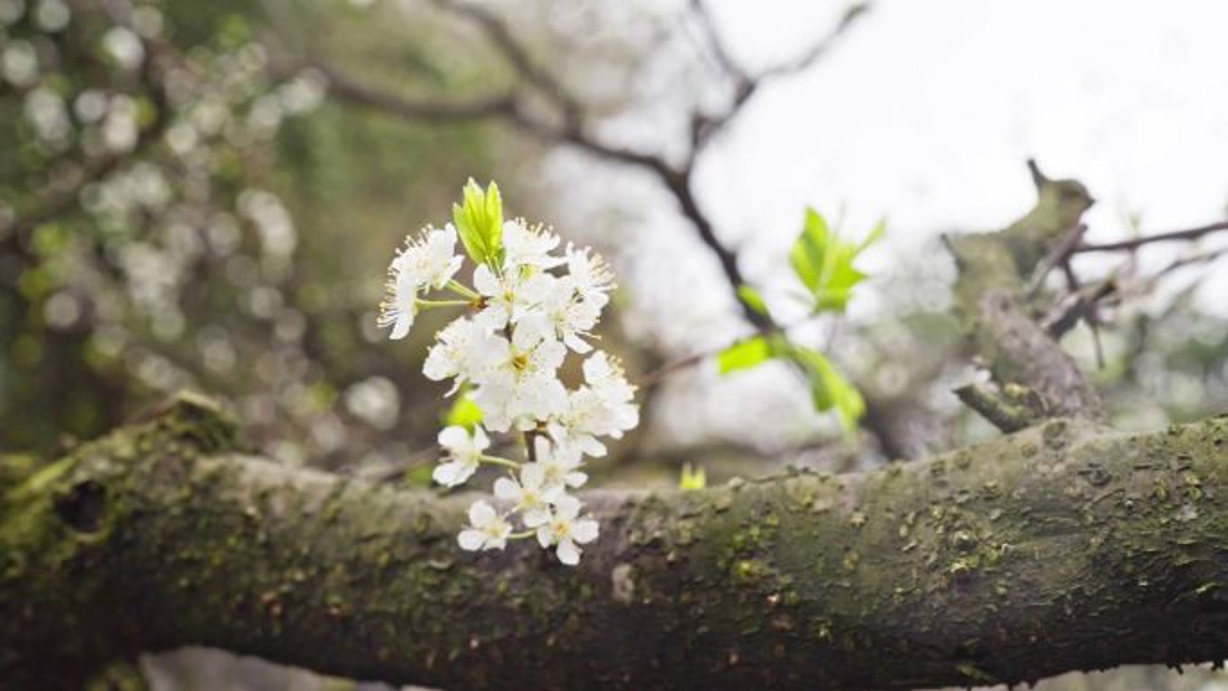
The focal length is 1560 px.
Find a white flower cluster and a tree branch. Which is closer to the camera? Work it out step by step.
White flower cluster: pixel (516, 368), depth ≈ 40.5 cm
Tree branch: pixel (1009, 306), depth ≈ 51.4 cm
Comparison: 40.5 < 51.4
Closer to the camera: white flower cluster
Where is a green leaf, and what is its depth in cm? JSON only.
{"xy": [828, 262], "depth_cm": 53.9}
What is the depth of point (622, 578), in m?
0.443
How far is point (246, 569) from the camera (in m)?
0.493
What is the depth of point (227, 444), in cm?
53.6
